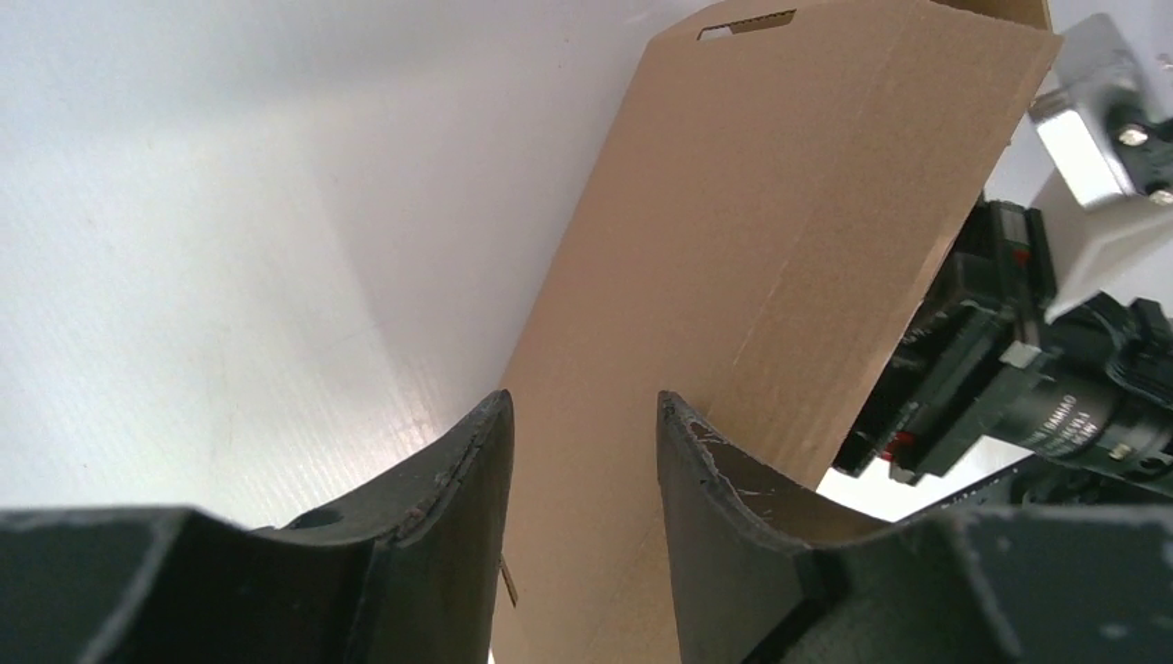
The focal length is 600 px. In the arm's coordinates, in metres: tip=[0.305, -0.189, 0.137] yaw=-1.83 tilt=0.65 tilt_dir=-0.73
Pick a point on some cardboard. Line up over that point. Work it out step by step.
Cardboard: pixel (816, 121)
Spot straight below the gripper: (491, 290)
Error right in the picture: about 0.062 m
Error up in the picture: about 0.068 m
Picture right, in the arm's axes = (cos(yaw), sin(yaw)) = (cos(-1.83), sin(-1.83)) = (-0.256, -0.967)
Picture up, in the arm's axes = (-sin(yaw), cos(yaw)) = (0.967, -0.256)
Move = error right * picture right + error up * picture up = 0.062 * (-0.256, -0.967) + 0.068 * (0.967, -0.256) = (0.050, -0.077) m
New position = tip + move = (0.305, -0.189) + (0.050, -0.077) = (0.355, -0.266) m
Length of the move = sqrt(0.050^2 + (-0.077)^2) = 0.092 m
Already lined up (within 0.02 m)? 0.092 >= 0.02, so no
